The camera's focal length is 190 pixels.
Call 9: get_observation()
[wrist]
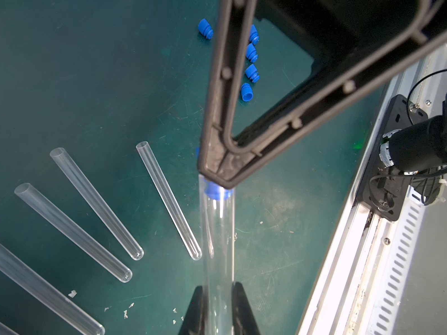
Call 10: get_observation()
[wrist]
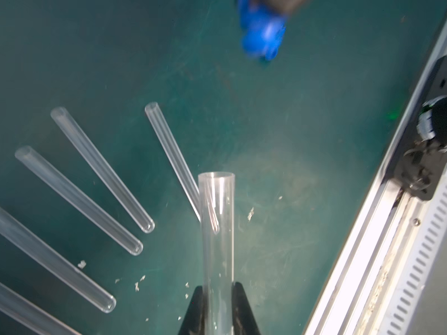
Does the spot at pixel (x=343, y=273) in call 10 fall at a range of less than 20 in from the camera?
yep

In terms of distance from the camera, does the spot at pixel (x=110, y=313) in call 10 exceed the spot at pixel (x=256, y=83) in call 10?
nope

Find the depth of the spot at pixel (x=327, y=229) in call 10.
9.5 in

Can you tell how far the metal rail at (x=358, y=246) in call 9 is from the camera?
10.8 in

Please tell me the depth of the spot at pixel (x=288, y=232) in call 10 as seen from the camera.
9.1 in

